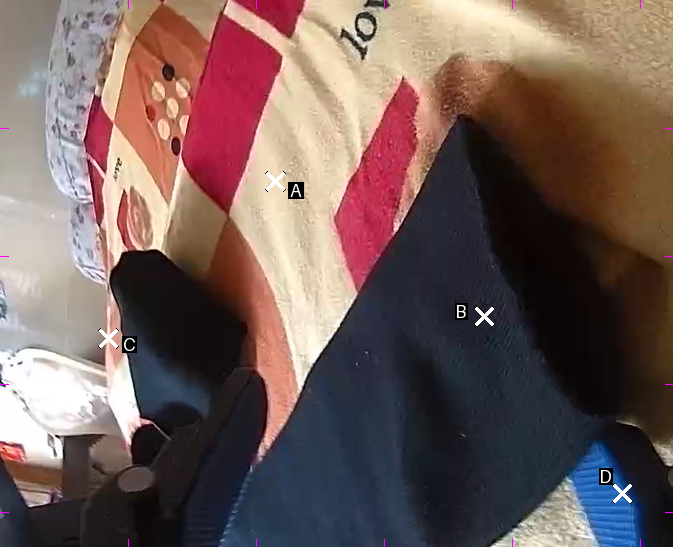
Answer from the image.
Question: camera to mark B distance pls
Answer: 13.4 centimeters

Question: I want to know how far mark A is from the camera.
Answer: 30.9 centimeters

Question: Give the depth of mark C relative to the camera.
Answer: 100.0 centimeters

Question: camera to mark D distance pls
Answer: 7.2 centimeters

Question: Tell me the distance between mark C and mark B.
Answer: 102.6 centimeters

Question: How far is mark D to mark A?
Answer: 27.0 centimeters

